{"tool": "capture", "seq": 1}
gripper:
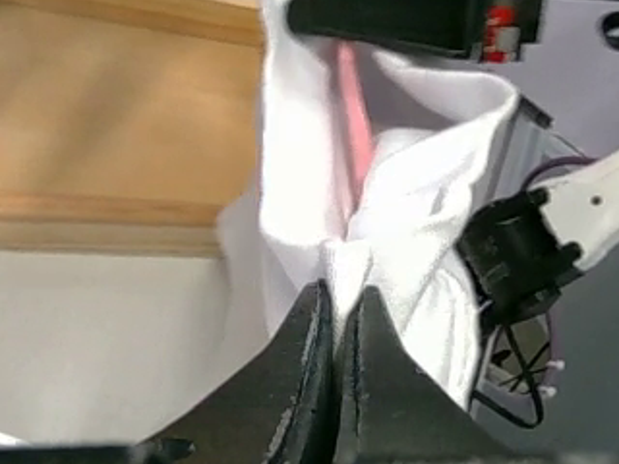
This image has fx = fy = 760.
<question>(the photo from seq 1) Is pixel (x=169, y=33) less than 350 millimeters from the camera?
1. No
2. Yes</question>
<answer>1</answer>
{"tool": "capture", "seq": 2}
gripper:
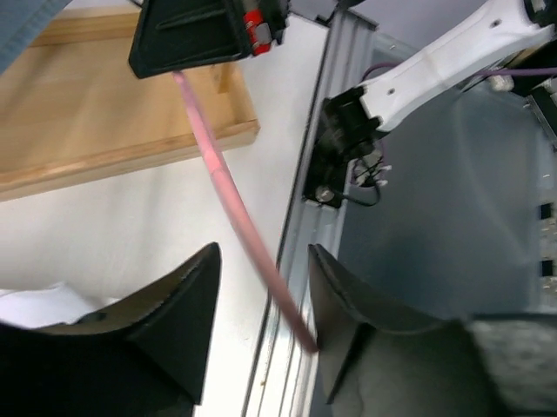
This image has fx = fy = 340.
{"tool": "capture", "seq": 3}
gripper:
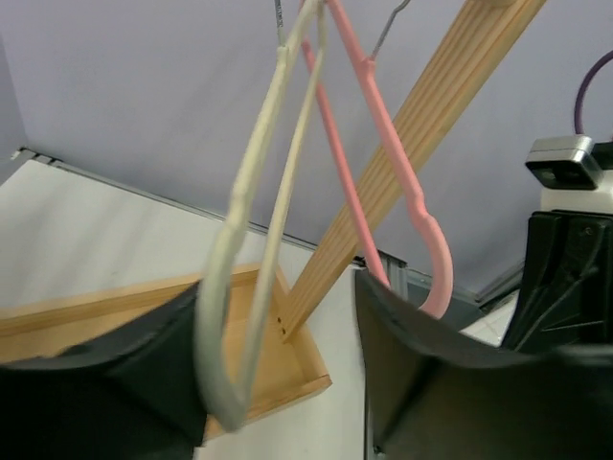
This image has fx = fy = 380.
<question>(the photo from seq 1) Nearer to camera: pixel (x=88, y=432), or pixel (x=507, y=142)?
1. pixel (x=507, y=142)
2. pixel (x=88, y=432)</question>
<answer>2</answer>
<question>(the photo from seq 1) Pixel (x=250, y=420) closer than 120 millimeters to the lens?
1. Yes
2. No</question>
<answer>1</answer>
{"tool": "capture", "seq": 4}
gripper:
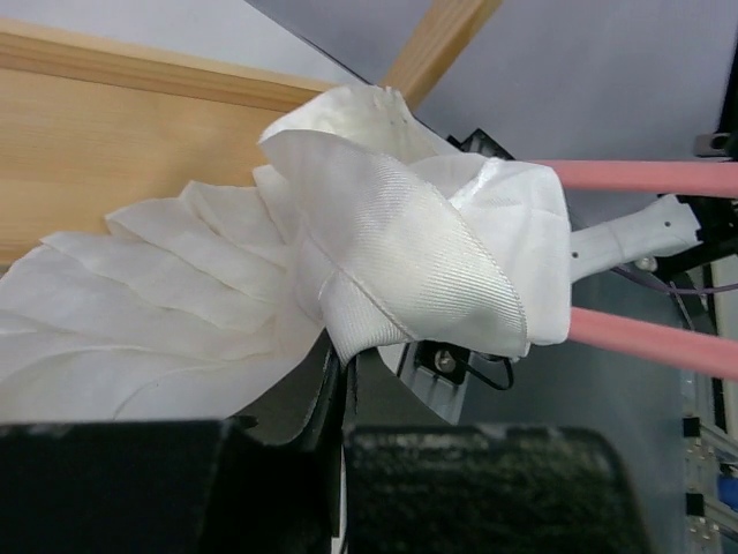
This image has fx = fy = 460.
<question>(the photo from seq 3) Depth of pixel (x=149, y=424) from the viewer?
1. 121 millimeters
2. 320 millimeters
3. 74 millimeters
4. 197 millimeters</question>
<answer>3</answer>
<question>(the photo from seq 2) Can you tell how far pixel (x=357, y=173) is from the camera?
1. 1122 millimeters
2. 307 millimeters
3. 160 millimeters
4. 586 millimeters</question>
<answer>4</answer>
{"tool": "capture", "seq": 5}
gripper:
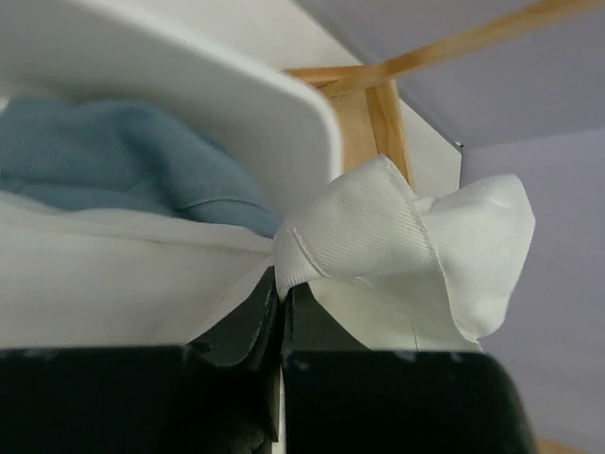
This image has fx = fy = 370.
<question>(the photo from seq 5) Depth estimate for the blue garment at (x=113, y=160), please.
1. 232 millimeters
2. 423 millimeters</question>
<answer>1</answer>
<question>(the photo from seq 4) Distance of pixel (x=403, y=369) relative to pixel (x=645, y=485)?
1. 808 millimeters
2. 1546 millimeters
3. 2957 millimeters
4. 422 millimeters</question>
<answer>4</answer>
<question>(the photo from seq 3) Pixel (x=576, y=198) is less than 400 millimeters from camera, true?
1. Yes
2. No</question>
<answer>1</answer>
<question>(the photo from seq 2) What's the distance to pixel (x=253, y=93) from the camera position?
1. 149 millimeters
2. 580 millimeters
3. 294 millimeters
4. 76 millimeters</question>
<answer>2</answer>
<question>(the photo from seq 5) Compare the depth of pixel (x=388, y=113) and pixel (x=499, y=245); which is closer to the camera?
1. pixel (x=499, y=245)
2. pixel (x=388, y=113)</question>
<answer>1</answer>
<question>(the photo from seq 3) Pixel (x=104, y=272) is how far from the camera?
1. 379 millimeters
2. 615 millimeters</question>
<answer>2</answer>
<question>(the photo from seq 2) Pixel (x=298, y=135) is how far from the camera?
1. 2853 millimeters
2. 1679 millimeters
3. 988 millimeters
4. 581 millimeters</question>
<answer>4</answer>
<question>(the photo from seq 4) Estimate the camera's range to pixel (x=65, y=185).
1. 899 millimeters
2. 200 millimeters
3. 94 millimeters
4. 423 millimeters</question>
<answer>4</answer>
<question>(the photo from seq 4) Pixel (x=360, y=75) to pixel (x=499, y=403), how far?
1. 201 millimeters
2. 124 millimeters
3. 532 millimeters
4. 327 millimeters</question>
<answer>3</answer>
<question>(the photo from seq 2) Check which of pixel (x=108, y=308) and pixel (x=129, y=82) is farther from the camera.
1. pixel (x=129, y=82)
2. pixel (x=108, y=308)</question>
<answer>1</answer>
